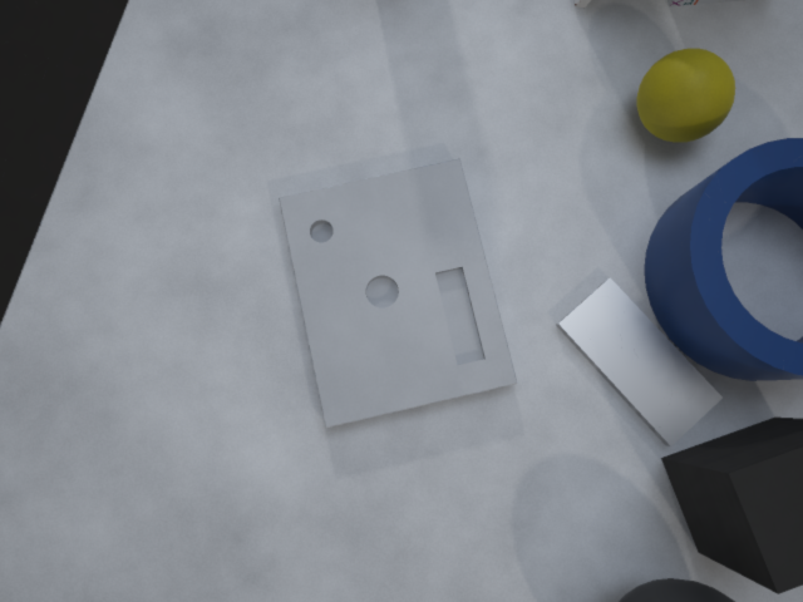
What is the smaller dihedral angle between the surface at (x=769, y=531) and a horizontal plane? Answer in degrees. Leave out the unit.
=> 0
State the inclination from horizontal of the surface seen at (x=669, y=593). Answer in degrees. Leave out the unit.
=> 77
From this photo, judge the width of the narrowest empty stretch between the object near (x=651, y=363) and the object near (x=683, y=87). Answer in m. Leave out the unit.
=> 0.072
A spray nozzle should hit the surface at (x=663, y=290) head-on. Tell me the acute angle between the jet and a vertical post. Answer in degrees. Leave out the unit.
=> 90
